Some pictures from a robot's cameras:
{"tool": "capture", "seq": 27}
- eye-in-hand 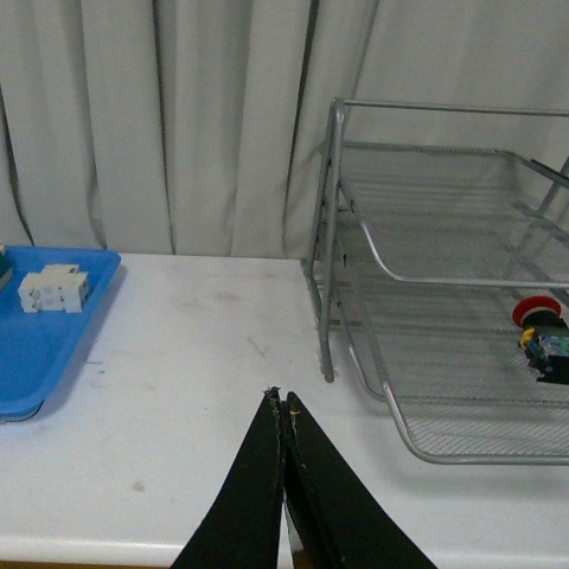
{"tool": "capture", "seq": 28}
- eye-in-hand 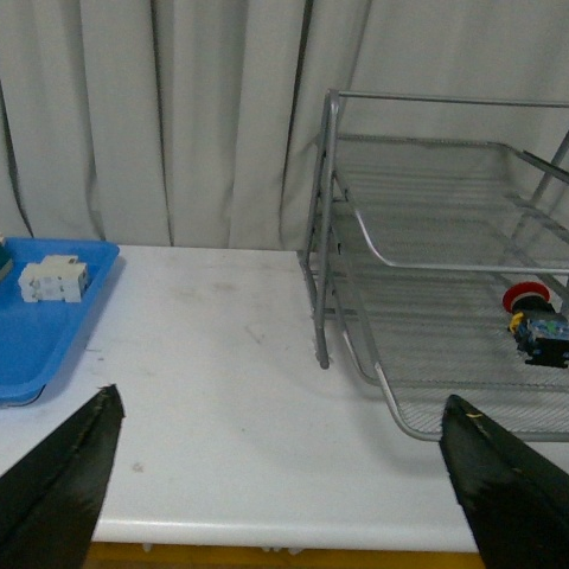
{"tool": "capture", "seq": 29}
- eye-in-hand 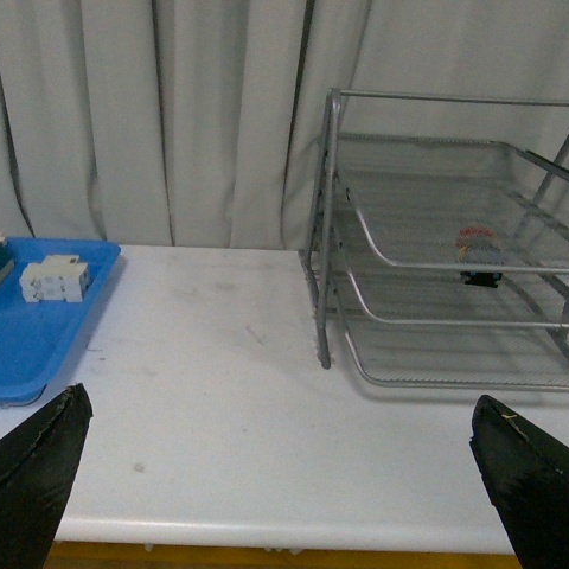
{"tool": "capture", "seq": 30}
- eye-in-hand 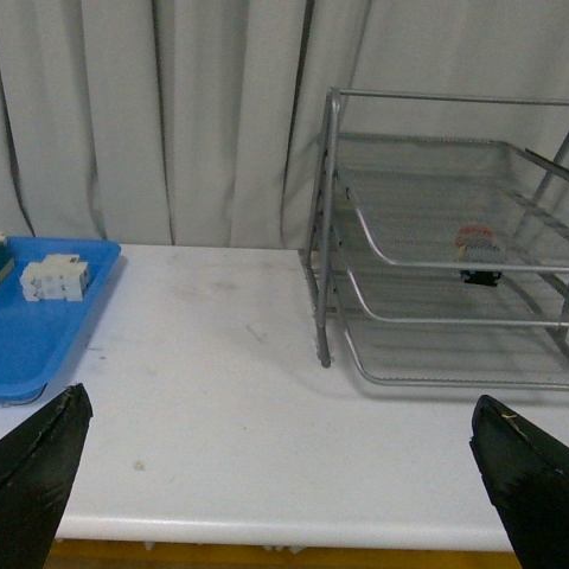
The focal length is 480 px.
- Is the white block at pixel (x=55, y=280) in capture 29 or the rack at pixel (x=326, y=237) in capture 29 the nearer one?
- The rack.
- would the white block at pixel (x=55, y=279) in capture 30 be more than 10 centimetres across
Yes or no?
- No.
